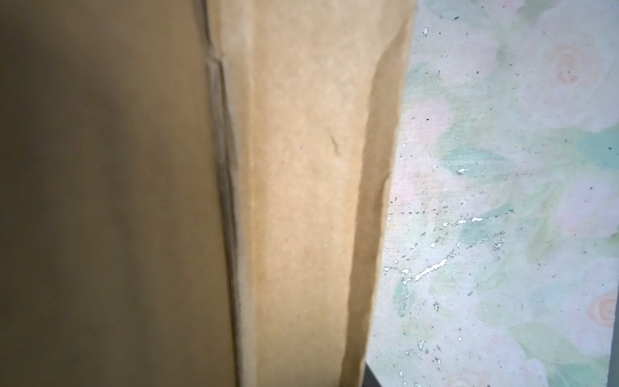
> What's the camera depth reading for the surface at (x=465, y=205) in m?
0.215
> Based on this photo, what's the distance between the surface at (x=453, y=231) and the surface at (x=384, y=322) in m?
0.100
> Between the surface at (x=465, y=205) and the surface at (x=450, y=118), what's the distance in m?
0.071
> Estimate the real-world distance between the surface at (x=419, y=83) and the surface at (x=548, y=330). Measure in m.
0.230
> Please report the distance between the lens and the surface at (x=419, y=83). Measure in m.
0.217
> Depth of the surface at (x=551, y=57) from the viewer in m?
0.208
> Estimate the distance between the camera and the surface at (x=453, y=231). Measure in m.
0.217
